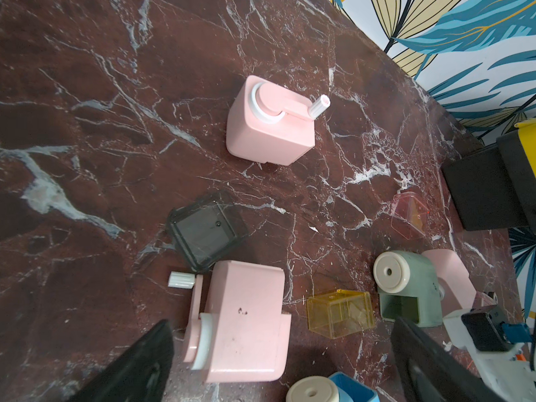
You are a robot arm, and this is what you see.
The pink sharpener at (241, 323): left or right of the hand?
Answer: Left!
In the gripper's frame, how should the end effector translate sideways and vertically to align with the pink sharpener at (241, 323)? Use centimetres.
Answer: It's 3.1 centimetres left and 6.1 centimetres down in the gripper's frame.
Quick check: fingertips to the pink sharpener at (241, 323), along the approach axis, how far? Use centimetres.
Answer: 4.6 centimetres more.
